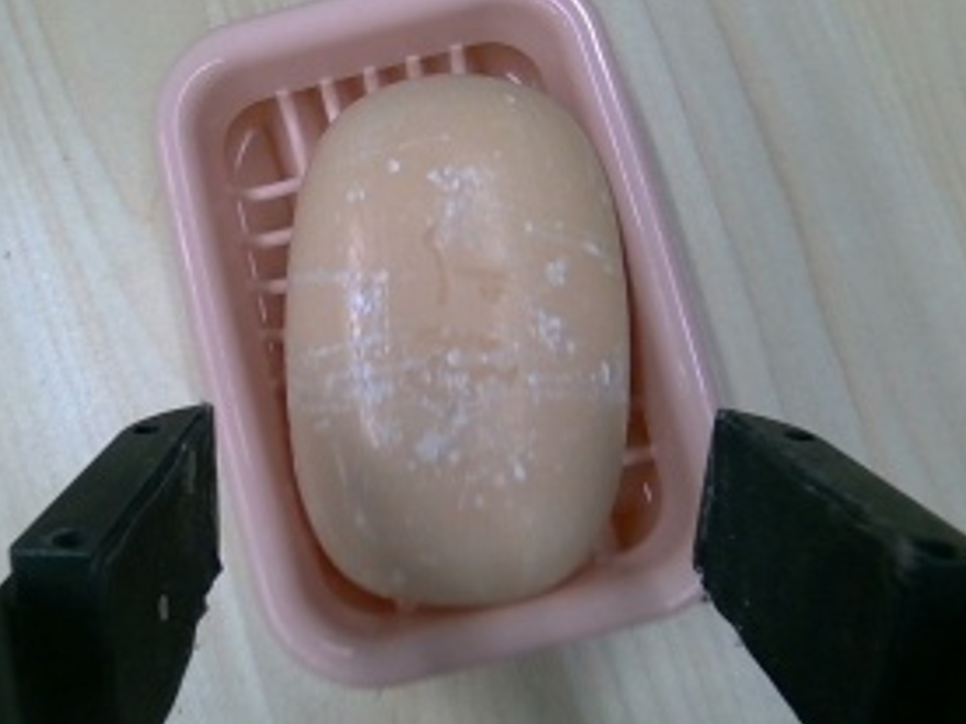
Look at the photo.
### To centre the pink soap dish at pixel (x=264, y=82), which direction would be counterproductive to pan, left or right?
Right

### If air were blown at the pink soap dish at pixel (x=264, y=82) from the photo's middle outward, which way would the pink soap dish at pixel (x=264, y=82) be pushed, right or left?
Left

